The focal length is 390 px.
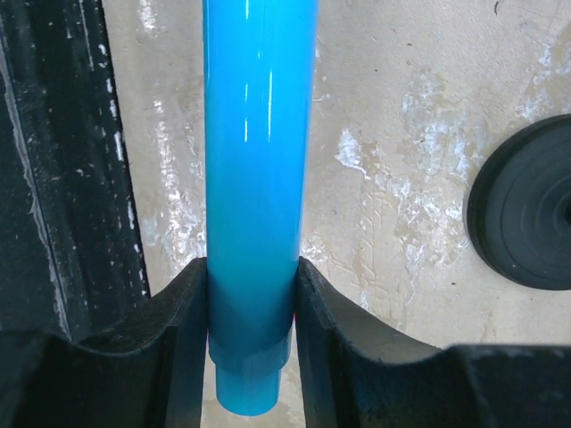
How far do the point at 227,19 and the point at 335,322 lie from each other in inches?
3.06

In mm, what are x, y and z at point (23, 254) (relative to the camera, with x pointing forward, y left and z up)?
(252, 181, -28)

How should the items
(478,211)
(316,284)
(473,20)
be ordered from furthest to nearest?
(478,211)
(473,20)
(316,284)

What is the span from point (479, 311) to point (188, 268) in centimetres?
23.0

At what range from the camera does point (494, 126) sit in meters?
0.24

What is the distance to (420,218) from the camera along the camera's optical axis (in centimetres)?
25.7

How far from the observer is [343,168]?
0.813 feet

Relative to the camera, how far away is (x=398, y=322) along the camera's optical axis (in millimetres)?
277

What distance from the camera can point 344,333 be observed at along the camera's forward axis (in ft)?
0.25

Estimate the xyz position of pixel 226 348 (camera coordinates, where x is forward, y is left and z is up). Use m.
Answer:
(0.131, 0.020, -0.046)

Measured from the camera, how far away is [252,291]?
12.1 centimetres

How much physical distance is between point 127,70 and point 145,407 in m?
0.22

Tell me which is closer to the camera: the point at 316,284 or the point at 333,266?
the point at 316,284

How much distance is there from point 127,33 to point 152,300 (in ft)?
0.62

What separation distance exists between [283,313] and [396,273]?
158 millimetres

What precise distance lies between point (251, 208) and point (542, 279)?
0.746ft

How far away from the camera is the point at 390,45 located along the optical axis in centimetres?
22.9

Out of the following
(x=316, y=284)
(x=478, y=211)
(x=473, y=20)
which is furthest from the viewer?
(x=478, y=211)

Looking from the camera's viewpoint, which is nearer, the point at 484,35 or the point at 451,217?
the point at 484,35

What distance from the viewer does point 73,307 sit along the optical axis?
26.5cm

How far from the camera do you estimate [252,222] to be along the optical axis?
0.371ft

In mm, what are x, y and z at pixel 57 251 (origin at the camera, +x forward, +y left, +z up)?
(254, 157, -25)

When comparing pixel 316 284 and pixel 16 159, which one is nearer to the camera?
pixel 316 284
